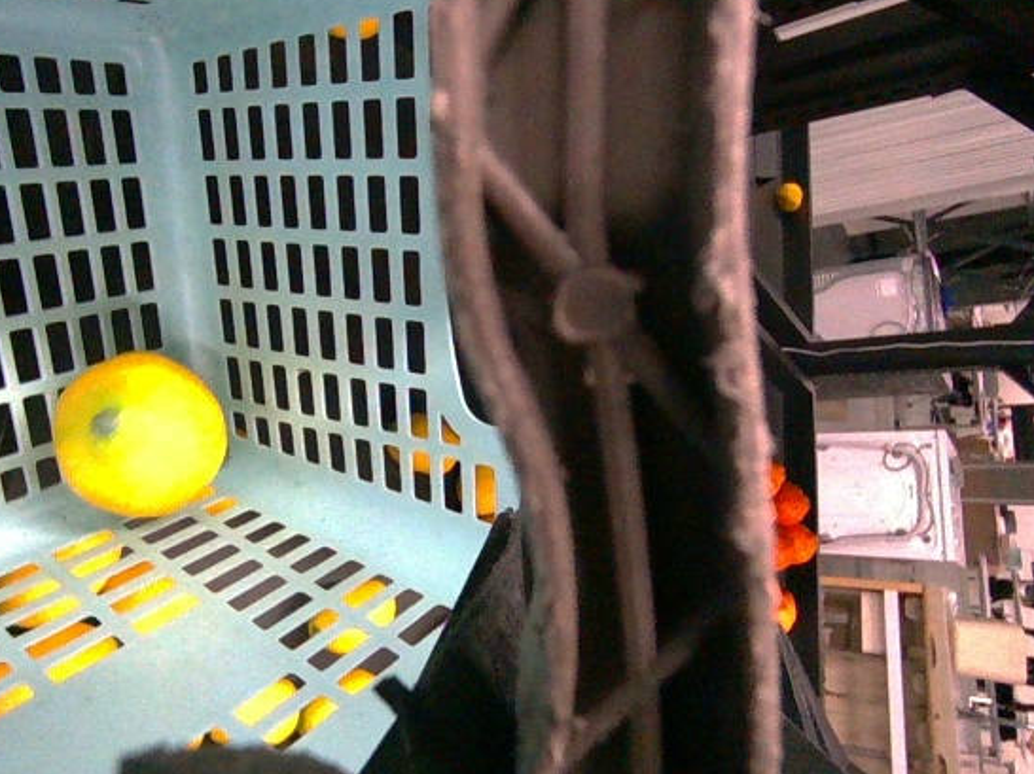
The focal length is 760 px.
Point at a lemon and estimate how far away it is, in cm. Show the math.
Pixel: (139, 432)
Edge pixels: (110, 360), (169, 514)
Apparent span = √((169 − 110)² + (514 − 360)²) = 165 px
Actual span ≈ 6.7 cm
Distance from the camera = focal length × actual span / apparent span = 760 × 6.7 / 165 = 30.9 cm
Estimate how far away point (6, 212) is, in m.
0.281
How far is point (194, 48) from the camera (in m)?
0.305
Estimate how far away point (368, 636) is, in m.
0.263
